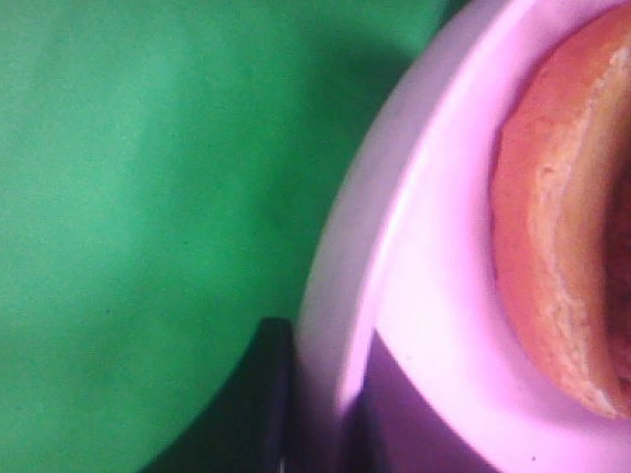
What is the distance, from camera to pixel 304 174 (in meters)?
0.227

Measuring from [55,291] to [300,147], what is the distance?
93 mm

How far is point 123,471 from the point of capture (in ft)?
0.674

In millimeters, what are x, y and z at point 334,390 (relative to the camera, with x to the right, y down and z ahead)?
(3, 21, 90)

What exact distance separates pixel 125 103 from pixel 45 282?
5.4 centimetres

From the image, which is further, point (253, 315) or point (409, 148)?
point (253, 315)

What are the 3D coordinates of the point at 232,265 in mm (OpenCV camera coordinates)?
(-28, 10, 214)

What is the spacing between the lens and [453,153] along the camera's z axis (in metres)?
0.129

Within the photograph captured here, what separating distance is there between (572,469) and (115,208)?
14.0 cm

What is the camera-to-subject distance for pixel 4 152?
0.525ft

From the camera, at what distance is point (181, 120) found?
0.189m

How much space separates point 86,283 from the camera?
18.2 cm

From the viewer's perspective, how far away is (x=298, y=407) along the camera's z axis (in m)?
0.096

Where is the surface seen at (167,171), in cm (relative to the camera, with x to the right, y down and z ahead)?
(-4.4, -1.9, 18.9)

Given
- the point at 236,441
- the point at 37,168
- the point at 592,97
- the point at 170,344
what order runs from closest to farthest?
the point at 236,441 < the point at 592,97 < the point at 37,168 < the point at 170,344

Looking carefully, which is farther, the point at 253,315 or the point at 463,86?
the point at 253,315

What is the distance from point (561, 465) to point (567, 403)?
0.017m

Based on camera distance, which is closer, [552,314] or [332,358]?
[332,358]

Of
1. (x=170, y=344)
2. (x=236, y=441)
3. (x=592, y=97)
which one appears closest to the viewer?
(x=236, y=441)

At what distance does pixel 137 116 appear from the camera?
17.9cm

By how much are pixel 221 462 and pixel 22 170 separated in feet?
0.391

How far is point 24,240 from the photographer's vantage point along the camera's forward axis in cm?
16.9
